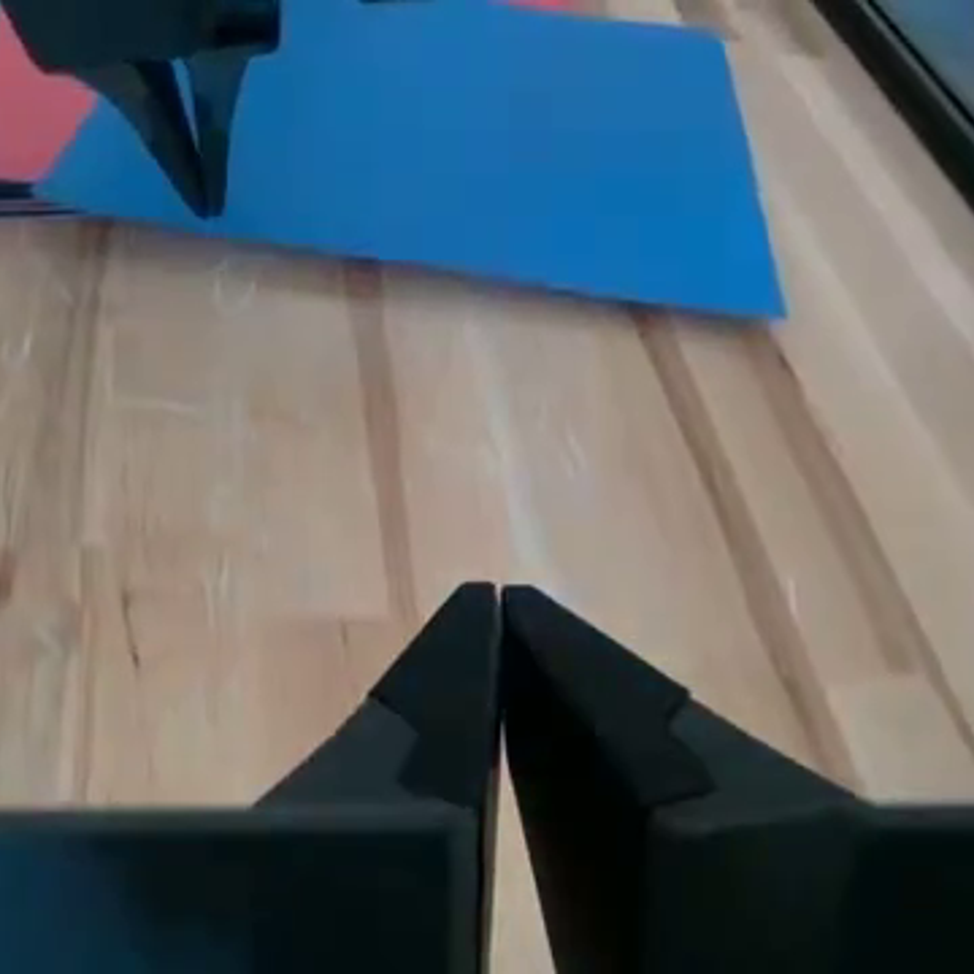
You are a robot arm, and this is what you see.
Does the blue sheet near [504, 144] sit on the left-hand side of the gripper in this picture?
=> no
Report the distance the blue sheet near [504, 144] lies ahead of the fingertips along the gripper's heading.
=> 351 mm
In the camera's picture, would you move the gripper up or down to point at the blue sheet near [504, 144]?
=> up
